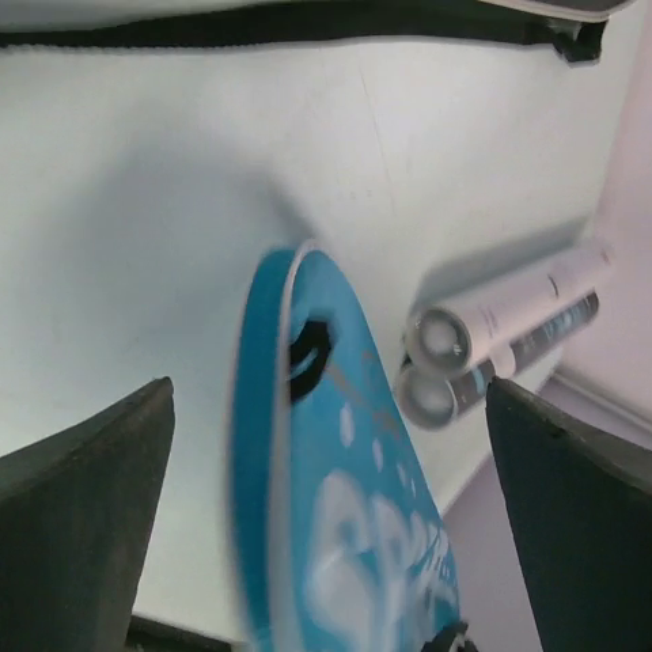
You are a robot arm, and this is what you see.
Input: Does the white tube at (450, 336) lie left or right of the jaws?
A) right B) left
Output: A
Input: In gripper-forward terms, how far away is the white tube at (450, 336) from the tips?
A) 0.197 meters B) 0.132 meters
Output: A
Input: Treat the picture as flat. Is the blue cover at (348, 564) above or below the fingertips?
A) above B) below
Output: B
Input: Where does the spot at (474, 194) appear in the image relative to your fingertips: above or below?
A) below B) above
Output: B
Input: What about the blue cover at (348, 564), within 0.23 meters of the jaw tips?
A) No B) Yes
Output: B
